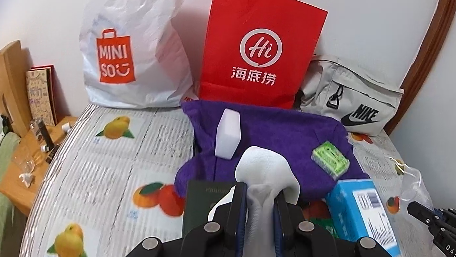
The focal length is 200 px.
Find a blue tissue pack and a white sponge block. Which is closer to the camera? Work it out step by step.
Blue tissue pack: pixel (358, 211), depth ≈ 27.2 cm
White sponge block: pixel (228, 129), depth ≈ 32.4 cm
Compare the depths: 27.2 < 32.4
Answer: blue tissue pack
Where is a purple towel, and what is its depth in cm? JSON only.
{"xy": [290, 132], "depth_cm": 45.5}
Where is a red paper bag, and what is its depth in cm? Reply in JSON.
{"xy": [261, 36], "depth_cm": 36.1}
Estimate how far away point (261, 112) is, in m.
0.440
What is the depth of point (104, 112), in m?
0.343
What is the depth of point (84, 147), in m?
0.270
